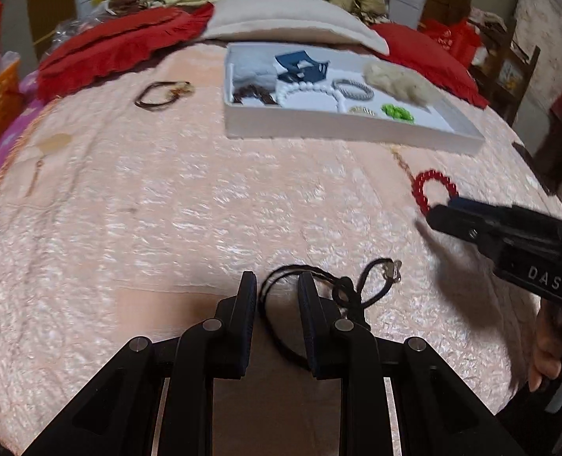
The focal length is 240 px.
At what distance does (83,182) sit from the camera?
15.3 centimetres

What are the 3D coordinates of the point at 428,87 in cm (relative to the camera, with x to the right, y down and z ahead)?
(26.2, -24.5, 31.4)

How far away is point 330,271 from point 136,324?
116 mm

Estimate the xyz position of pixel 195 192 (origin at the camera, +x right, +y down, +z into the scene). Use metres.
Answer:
(-0.059, -0.024, 0.160)

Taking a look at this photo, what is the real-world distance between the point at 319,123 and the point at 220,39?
342 mm

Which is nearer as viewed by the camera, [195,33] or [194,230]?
[194,230]

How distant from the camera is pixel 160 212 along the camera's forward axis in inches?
5.81

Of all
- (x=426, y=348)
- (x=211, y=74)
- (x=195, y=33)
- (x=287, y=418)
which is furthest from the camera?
(x=195, y=33)

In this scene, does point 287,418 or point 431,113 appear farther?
point 431,113

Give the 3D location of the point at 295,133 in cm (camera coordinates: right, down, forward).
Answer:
(1.3, -8.2, 20.1)

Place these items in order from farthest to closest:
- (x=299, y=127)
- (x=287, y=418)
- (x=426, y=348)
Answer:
1. (x=299, y=127)
2. (x=287, y=418)
3. (x=426, y=348)

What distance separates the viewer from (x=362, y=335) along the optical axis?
0.072 meters

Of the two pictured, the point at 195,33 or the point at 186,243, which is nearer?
the point at 186,243

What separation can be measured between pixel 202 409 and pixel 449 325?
0.517 feet

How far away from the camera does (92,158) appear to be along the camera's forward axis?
16.8 centimetres

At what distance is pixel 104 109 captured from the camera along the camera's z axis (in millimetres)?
216

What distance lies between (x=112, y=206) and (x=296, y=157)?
14.8 cm

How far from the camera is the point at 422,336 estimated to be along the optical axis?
12.1 cm

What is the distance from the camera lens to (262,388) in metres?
0.100

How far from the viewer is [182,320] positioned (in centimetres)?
11.4

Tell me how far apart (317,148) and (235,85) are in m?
0.119

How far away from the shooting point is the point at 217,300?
0.402 ft

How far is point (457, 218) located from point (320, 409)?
0.138 m
